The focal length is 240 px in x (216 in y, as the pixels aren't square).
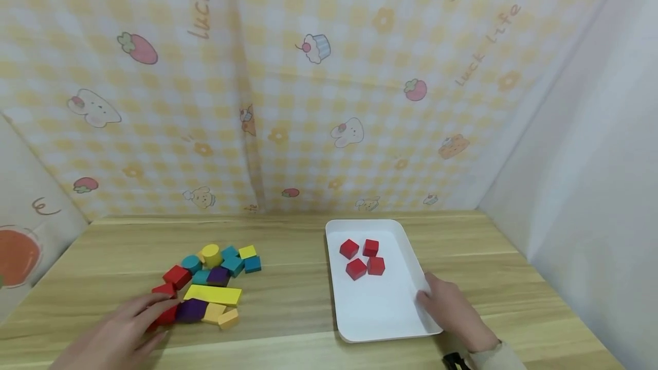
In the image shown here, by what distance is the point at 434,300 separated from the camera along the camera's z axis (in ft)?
1.338

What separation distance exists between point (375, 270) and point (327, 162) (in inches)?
10.56

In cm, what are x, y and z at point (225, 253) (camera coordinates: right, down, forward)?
(-21.8, 15.6, 48.7)

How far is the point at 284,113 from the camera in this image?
0.404 metres

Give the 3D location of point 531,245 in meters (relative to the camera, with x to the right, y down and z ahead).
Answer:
(0.477, 0.162, 0.574)

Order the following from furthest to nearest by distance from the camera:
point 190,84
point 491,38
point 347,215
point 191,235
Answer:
1. point 347,215
2. point 191,235
3. point 491,38
4. point 190,84

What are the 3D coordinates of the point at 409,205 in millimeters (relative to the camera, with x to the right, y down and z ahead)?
(215, 66, 670)

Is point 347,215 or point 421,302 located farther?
point 347,215

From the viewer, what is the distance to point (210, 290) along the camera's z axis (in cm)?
41.9

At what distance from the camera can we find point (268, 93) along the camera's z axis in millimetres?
372

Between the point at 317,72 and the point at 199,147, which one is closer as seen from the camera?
the point at 317,72

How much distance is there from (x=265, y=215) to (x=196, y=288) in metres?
0.227

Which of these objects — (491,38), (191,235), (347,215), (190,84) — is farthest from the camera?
(347,215)

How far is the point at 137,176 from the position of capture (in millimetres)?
486

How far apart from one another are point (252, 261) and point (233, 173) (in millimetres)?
205

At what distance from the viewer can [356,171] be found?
0.544m

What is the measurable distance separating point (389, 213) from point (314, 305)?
0.348 meters

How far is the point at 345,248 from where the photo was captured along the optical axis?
1.723 ft

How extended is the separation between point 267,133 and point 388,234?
0.360m

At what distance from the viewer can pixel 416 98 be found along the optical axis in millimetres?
451

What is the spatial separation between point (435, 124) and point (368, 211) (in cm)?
29.3

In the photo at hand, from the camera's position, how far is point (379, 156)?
0.529m
